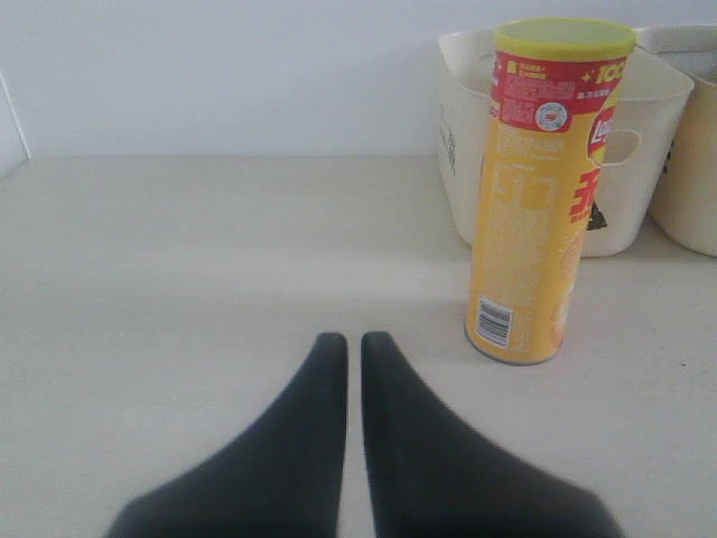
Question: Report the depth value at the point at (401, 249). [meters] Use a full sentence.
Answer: The point at (401, 249) appears at a camera distance of 0.493 meters.

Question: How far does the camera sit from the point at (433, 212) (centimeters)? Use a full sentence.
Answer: The depth of the point at (433, 212) is 55.0 centimeters.

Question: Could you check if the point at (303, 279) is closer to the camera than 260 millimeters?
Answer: no

